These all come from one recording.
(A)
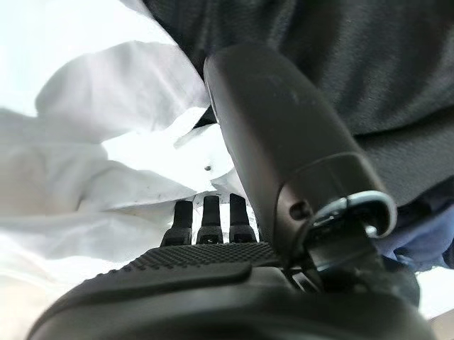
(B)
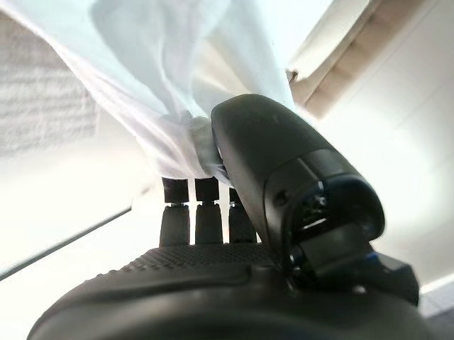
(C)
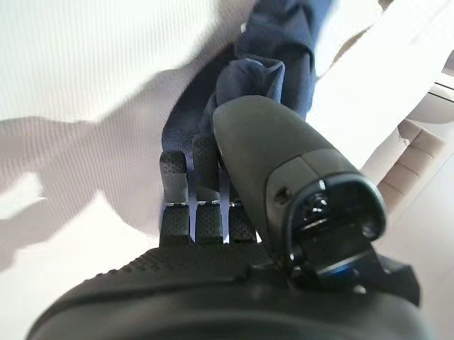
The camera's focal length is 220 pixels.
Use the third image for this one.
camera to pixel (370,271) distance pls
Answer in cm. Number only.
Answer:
5.0
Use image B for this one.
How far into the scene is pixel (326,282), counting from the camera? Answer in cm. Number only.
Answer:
4.7
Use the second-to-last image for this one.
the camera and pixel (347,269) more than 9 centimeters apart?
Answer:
No
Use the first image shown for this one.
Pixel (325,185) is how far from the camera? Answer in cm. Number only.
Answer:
4.9
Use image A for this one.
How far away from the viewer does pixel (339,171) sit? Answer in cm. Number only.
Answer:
5.1
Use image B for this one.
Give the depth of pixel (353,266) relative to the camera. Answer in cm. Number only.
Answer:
4.7
